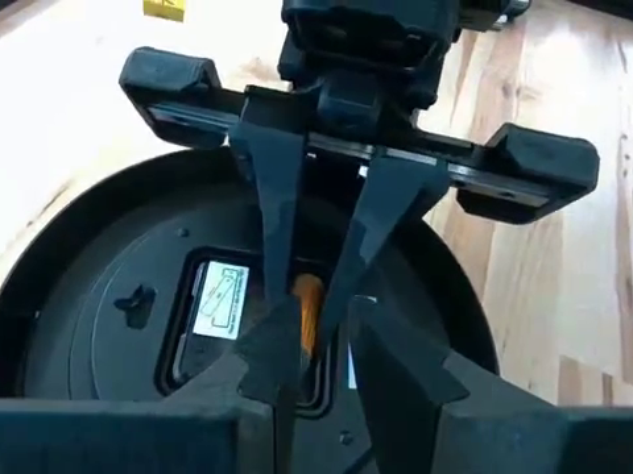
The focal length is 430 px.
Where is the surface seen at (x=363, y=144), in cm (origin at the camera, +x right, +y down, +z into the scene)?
(1.8, -3.5, 16.5)

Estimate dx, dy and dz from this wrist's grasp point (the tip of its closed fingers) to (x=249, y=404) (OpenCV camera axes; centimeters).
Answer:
(-1.0, 0.1, -5.6)

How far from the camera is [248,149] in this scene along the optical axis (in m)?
0.159

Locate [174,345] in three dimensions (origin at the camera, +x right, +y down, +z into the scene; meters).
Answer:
(-0.054, 0.041, 0.159)

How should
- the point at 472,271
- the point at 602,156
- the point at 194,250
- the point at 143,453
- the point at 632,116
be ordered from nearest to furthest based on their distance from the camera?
1. the point at 143,453
2. the point at 194,250
3. the point at 472,271
4. the point at 602,156
5. the point at 632,116

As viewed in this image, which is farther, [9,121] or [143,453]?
[9,121]

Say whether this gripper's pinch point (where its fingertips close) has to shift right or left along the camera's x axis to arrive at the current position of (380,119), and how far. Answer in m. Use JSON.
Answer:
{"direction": "right", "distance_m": 0.022}

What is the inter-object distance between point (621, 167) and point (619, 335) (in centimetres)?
15.3

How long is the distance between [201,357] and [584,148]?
0.156 metres

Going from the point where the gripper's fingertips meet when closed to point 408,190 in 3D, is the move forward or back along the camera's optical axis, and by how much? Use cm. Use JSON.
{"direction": "forward", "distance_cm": 4.7}

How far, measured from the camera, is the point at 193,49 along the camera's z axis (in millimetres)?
333

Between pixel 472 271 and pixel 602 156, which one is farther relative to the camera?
pixel 602 156

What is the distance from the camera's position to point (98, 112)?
0.277 meters

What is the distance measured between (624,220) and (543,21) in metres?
0.264

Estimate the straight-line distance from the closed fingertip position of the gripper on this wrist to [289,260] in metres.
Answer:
0.051

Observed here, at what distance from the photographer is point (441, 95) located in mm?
353

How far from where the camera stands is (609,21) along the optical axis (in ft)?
1.587

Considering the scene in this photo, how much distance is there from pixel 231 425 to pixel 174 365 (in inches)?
5.23

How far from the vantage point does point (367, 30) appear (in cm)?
13.6

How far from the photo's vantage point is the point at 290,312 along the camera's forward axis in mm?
93

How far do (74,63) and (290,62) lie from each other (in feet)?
0.741

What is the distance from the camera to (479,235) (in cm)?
27.3

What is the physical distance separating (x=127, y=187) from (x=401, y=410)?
0.167 m

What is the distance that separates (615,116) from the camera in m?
0.379

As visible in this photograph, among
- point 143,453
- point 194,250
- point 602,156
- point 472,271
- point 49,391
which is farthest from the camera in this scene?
point 602,156

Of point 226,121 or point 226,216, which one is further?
point 226,216

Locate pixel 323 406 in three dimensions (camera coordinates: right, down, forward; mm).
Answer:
(2, 64, 160)
